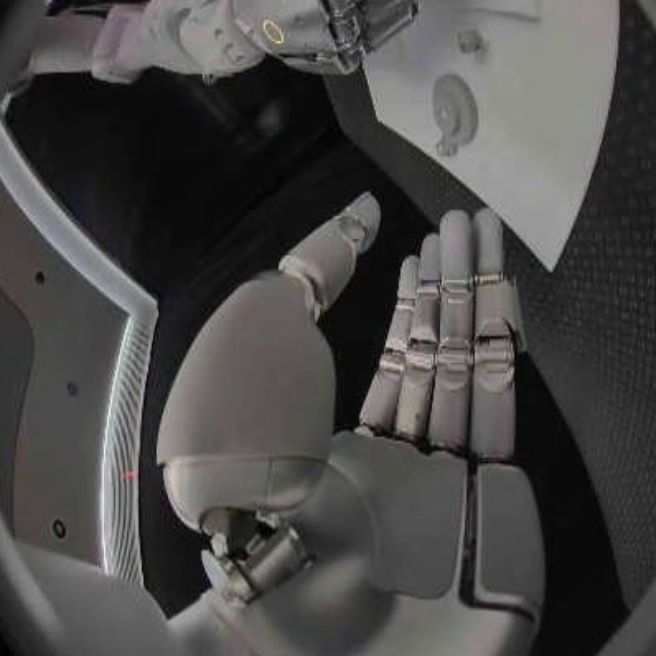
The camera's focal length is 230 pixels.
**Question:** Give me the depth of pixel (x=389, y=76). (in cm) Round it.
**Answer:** The depth is 25 cm.

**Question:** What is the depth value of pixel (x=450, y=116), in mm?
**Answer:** About 163 mm from the camera.

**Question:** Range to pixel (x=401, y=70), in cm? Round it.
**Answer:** That's 21 cm.

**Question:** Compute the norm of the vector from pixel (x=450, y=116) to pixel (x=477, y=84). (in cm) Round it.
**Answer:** About 4 cm, straight-line.

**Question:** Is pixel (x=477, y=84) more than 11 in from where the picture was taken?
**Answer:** No

